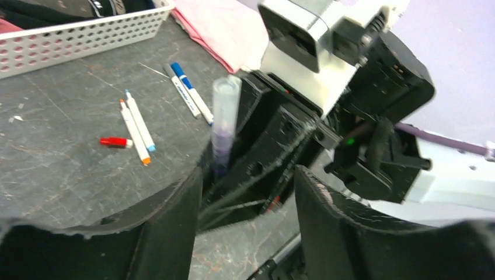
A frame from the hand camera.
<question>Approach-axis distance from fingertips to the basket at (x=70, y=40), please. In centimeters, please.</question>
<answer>About 23.9 cm, forward only.</answer>
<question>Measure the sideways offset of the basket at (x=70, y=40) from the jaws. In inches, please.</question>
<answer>About 9.5 in left, I think.</answer>
